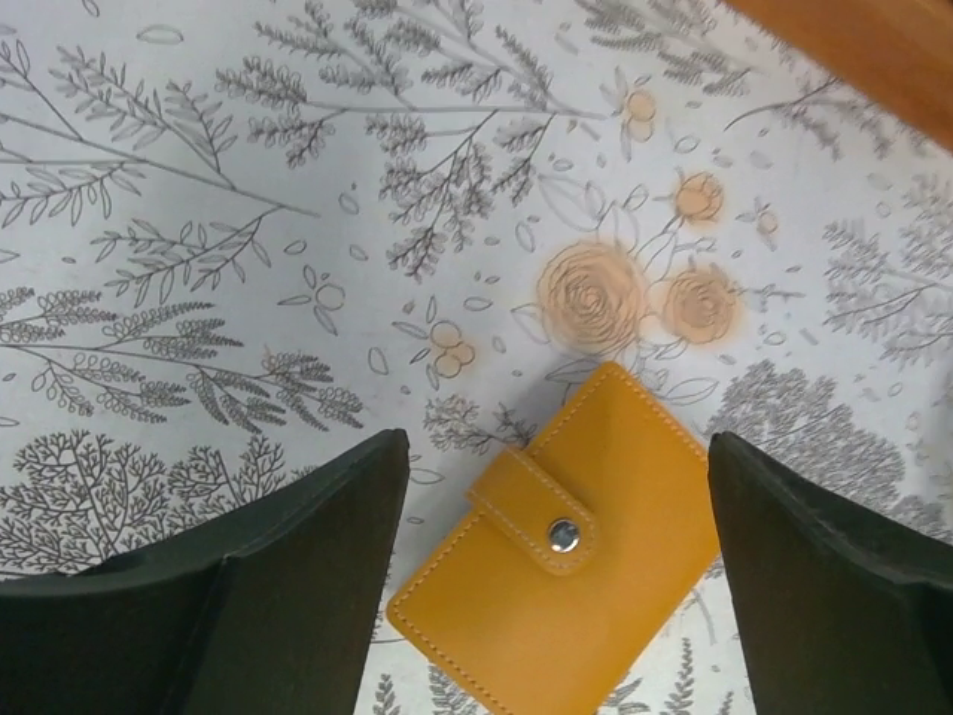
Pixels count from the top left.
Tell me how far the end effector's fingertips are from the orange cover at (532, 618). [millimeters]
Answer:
Approximately 72 mm
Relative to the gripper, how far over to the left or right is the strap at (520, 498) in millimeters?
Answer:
12 mm left
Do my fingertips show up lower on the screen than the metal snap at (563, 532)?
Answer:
No
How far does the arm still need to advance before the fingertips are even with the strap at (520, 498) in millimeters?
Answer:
Approximately 11 mm
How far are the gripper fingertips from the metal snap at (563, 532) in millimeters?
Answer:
Approximately 54 mm
